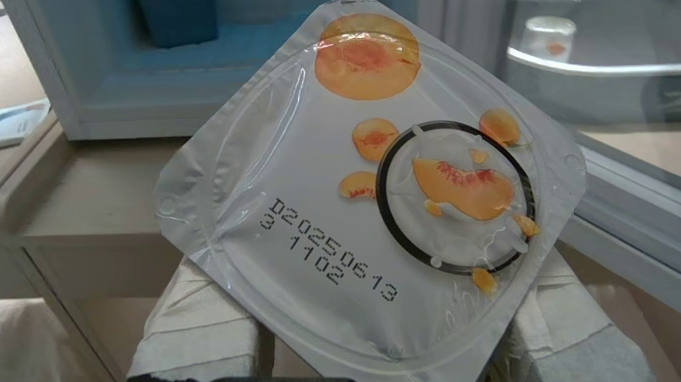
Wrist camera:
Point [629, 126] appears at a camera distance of 46.9cm.
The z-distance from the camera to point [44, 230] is 39.0cm.
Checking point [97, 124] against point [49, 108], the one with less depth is point [97, 124].
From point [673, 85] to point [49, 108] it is 66.0cm.
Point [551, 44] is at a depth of 49.7cm.
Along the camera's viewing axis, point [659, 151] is 43.8cm out.
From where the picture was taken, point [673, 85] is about 44.6cm away.
